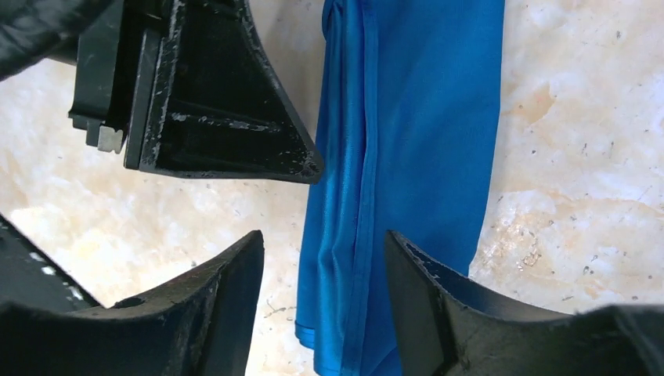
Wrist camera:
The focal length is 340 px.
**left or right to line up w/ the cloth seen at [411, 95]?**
Right.

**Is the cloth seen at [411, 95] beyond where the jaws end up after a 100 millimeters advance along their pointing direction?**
No.

